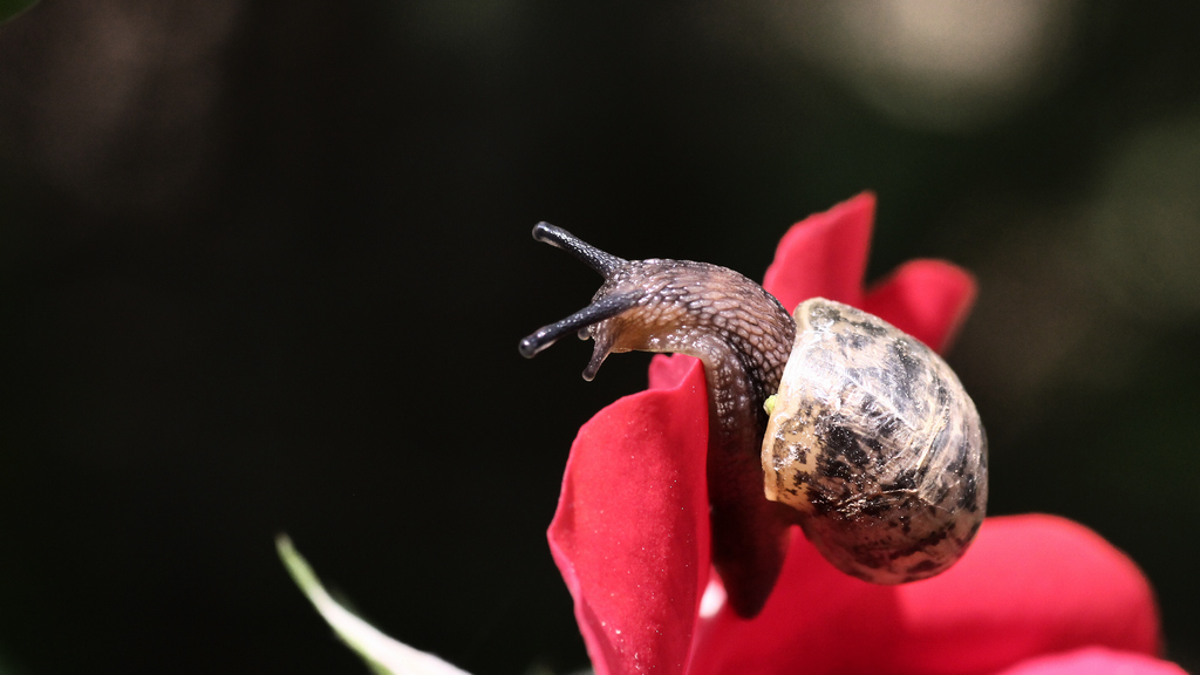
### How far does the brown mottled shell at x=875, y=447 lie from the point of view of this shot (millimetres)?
~85 mm

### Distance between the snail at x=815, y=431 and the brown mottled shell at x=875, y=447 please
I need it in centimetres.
~0.4 cm

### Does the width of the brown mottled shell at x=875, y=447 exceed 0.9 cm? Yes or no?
Yes

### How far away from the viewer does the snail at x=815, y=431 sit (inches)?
~3.4 in

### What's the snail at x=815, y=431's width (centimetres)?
~2.2 cm

